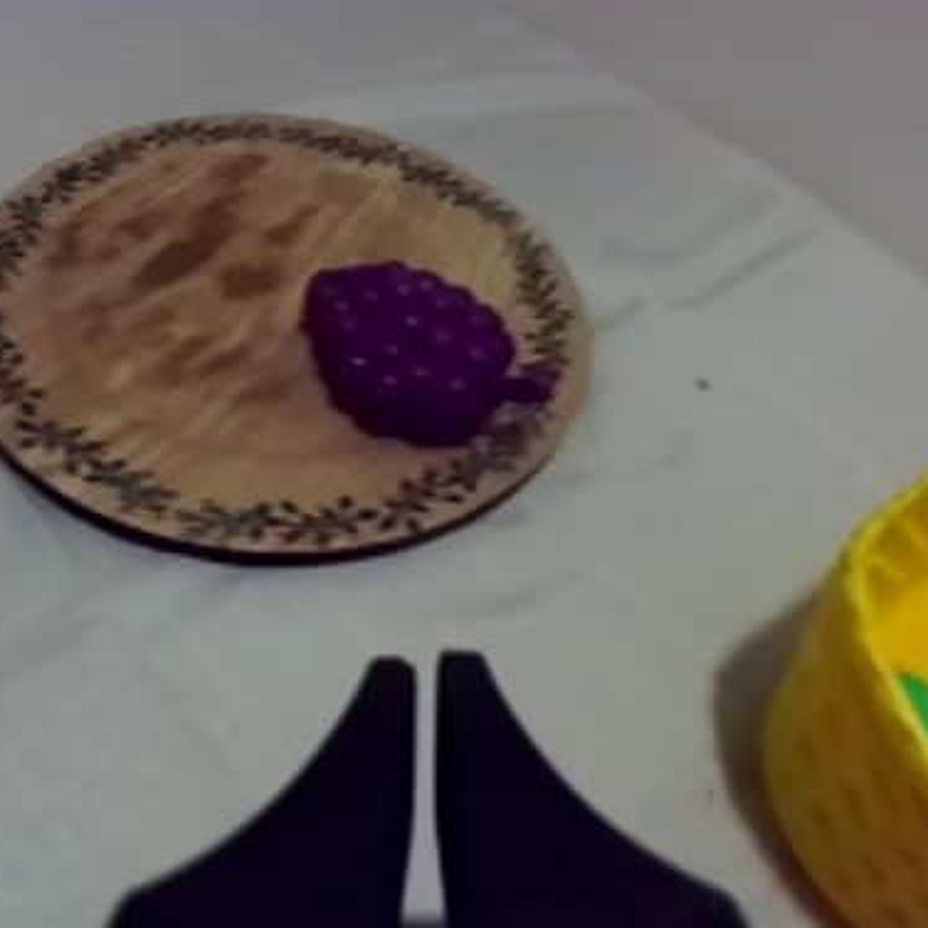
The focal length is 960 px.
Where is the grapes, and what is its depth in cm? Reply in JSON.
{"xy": [410, 351], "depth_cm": 38.0}
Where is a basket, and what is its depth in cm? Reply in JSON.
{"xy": [845, 744], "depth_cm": 27.3}
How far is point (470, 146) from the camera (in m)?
0.558
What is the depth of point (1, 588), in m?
0.316
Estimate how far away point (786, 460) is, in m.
0.451
